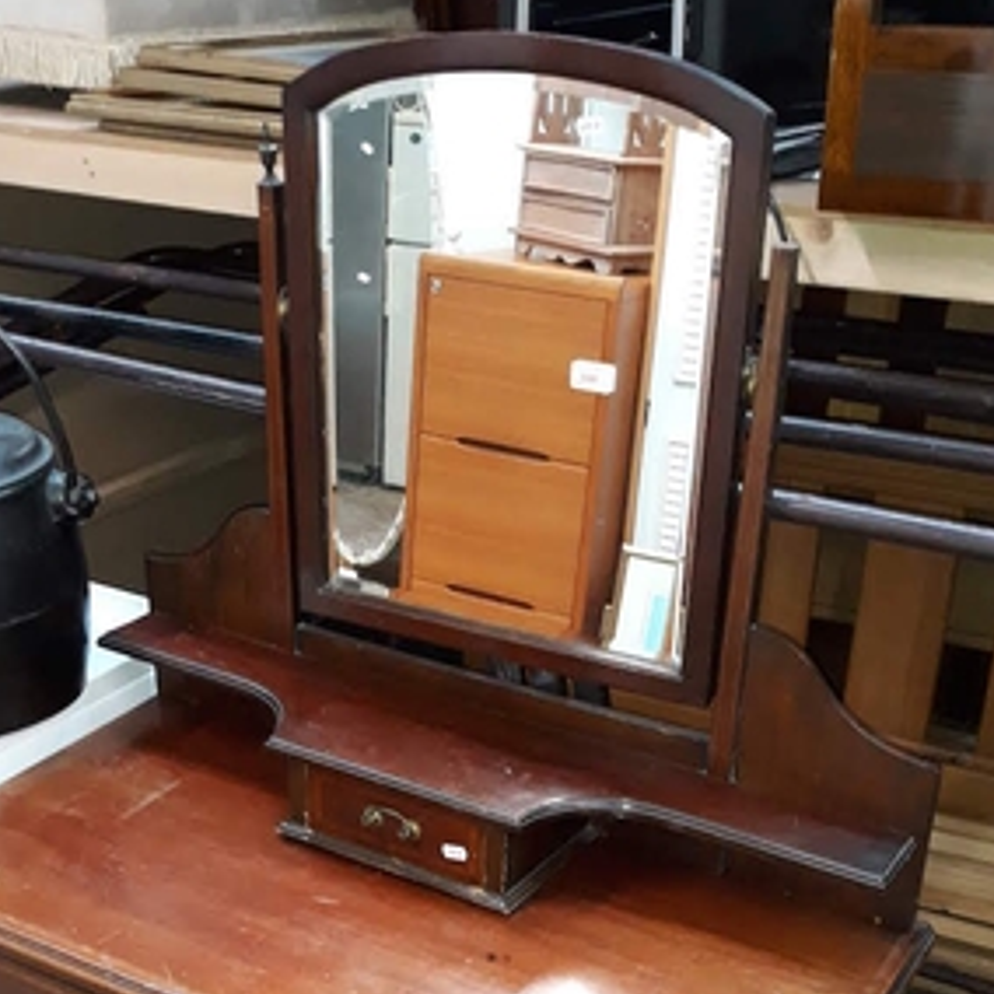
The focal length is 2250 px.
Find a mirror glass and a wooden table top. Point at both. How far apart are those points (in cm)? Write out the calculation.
Mirror glass: pixel (516, 351), depth ~ 195.2 cm
Wooden table top: pixel (432, 985), depth ~ 195.2 cm
Gap in the image plane ~ 55.3 cm
Depth gap = 195.2 - 195.2 = 0.0 cm
Total distance = sqrt(gap in the image plane**2 + depth gap**2) = sqrt(55.3**2 + 0.0**2) = 55.3 cm
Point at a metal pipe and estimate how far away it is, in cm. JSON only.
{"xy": [75, 358], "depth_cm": 236.1}
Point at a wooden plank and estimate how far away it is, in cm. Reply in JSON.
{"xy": [33, 148], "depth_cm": 256.0}
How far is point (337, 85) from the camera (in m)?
1.944
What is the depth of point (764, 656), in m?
1.963
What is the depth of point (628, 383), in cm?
191.1
